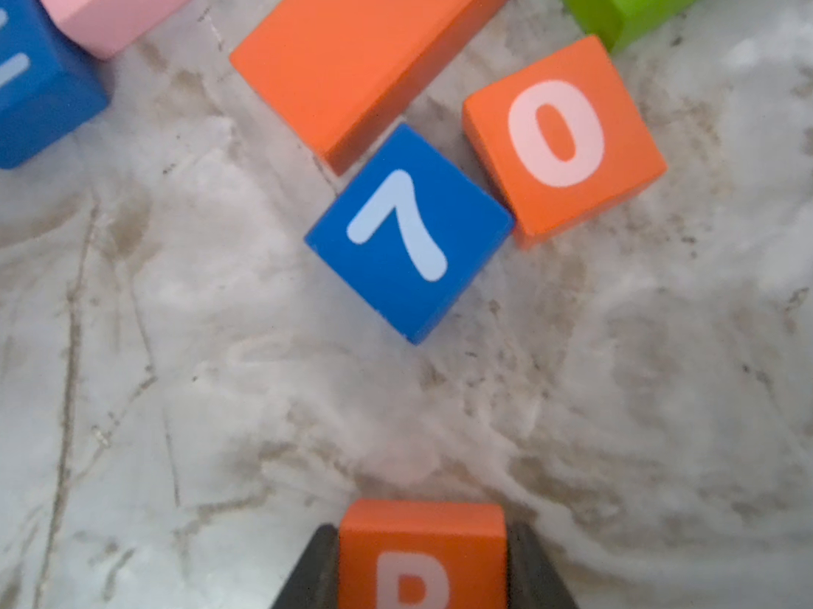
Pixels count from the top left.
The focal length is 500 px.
width of the orange brick at <555, 128> (cm): 3.0
